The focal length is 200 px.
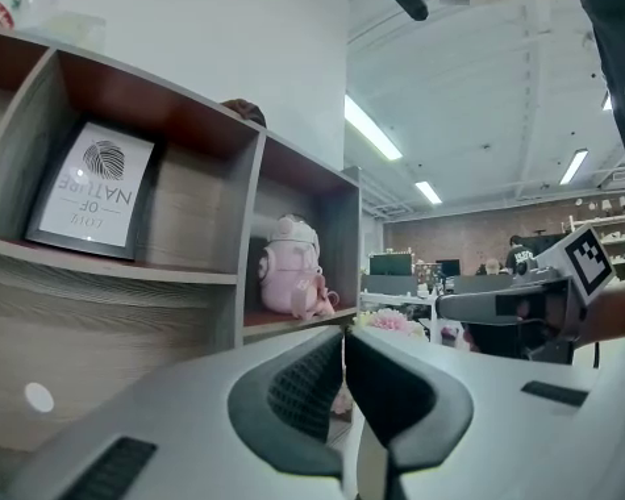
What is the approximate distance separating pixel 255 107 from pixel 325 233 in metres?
0.337

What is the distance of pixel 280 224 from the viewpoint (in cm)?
36.4

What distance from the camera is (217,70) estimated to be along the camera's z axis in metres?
0.325

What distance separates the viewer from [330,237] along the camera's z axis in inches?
19.80

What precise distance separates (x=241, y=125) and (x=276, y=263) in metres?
0.229

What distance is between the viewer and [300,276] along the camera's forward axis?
33.3 cm

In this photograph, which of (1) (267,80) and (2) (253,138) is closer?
(2) (253,138)

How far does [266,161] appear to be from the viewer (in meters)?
0.364

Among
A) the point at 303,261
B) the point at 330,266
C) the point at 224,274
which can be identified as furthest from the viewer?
the point at 330,266

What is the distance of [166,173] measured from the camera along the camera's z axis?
0.986 ft

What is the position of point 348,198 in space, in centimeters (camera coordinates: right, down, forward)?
(8.7, -13.1, 47.9)

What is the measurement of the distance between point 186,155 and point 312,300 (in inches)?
13.63

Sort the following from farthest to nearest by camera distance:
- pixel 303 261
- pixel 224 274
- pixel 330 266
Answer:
pixel 330 266, pixel 303 261, pixel 224 274

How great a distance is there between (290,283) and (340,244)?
19.0cm

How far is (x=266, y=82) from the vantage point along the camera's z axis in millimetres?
416

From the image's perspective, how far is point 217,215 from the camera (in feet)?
1.165

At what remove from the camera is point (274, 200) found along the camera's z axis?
46.4 cm

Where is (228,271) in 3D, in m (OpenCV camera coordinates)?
(-0.121, 0.032, 0.282)

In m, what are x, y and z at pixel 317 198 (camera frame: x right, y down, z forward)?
(0.013, -0.144, 0.538)

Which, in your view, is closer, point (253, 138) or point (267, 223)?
point (253, 138)

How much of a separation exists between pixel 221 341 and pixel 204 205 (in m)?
0.238

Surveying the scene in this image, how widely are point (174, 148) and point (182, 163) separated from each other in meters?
0.033

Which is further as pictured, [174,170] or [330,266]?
[330,266]
